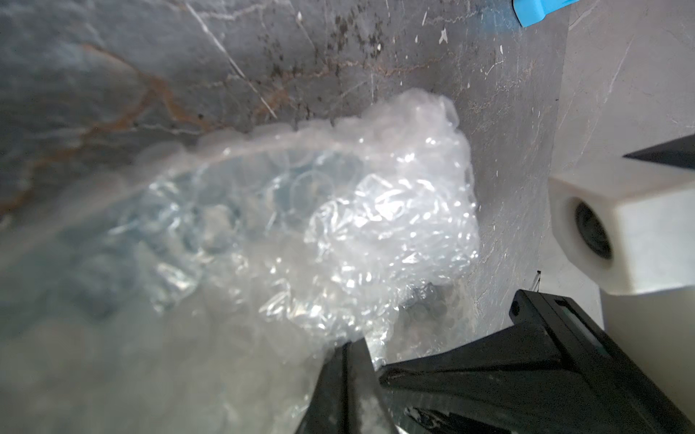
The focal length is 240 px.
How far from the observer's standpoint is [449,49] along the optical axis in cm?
14.1

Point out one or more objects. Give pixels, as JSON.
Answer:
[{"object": "round dinner plate", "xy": [245, 150]}]

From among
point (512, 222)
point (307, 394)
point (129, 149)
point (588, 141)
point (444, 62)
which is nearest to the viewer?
point (129, 149)

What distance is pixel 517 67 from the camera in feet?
0.791

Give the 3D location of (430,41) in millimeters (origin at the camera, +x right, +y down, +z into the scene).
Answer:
(44, -83, 127)

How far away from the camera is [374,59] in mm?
101

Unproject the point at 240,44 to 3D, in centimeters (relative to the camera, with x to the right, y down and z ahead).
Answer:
(-2.9, -4.3, 6.6)

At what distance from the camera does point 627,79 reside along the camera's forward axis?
47.1 cm

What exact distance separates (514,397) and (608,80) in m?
0.694

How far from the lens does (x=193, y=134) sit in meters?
0.062

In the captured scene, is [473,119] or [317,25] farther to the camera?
[473,119]

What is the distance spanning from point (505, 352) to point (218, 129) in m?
0.123

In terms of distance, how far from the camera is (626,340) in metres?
0.088

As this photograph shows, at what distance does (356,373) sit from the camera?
0.072m

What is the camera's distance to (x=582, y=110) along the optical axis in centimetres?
51.8

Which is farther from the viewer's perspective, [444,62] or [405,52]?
[444,62]
